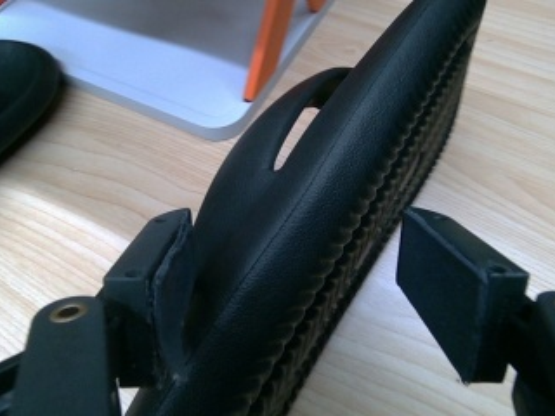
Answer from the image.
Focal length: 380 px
How far does pixel column 531, row 359 lie from the point of view of this shot?
Answer: Its depth is about 6cm.
Tell me how far into the scene the slipper seen at column 351, row 146 sits, measured from the camera.
Answer: Around 10cm.
Between pixel column 222, row 111 and pixel column 505, row 276, which is nearer the lens?
Answer: Pixel column 505, row 276 is closer.
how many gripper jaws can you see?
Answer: there are two gripper jaws.
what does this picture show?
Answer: a black slipper tipped on its side between the open jaws of a gripper, on a light wood-look surface.
Looking at this photo, is pixel column 113, row 32 farther from the camera than pixel column 510, row 222? (yes/no)
Answer: yes
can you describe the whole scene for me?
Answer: a black slipper with a ridged sole is tipped on its side between two black gripper jaws. the surface under it is light with a wood grain, and part of another dark, rounded item shows at the left edge. behind them is a flat pale grey or white base with orange upright pieces on it.
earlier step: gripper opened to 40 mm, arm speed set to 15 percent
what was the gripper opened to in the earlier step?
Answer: 40 mm
